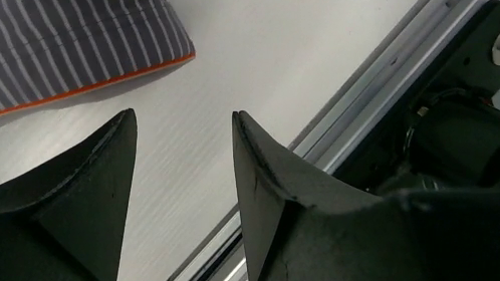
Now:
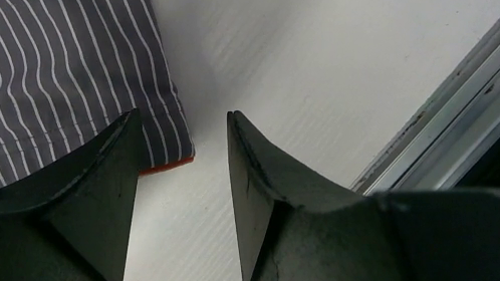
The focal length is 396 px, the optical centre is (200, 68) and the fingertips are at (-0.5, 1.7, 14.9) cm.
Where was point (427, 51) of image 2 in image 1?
[362, 28]
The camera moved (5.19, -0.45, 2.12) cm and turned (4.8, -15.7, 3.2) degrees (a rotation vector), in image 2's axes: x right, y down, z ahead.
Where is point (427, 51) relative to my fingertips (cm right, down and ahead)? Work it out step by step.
Match in image 1: (362, 28)
Lens distortion: small
With the camera's turn undone = (362, 28) rotated by (-4.8, 15.7, -3.2) degrees = (505, 44)
Shift in x = 505 - 427 = 78 px
Pixels from centre = 505 - 200 = 305 px
Depth = (focal length · move right - pixels from centre · move ahead) / shift = (396 · 5.19 - 305 · 2.12) / 78 = (2055.24 - 646.6) / 78 = 1408.64 / 78 = 18.1 cm
Right of the camera = (x - centre x) · depth / focal length = (427 - 200) · 18.1 / 396 = 10.4 cm
Down from the camera = (y - centre y) · depth / focal length = (51 - 68) · 18.1 / 396 = -0.8 cm
From the fingertips = (right, down, depth) - fingertips = (10.4, -0.8, 18.1) - (-0.5, 1.7, 14.9) = (10.9, -2.5, 3.2) cm
Is that point where the fingertips would close? no
